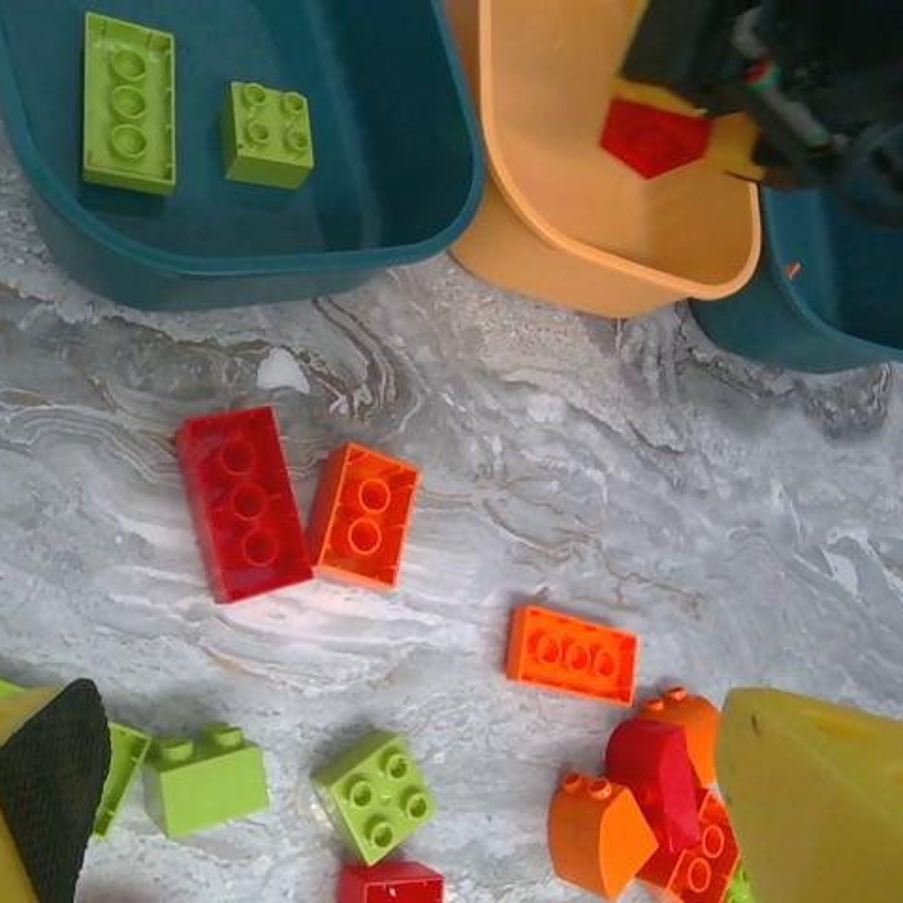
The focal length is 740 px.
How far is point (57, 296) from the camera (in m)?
0.258
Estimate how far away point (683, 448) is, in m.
0.396
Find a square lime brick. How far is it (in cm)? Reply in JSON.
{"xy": [375, 794], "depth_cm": 25.6}
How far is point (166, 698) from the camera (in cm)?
24.9
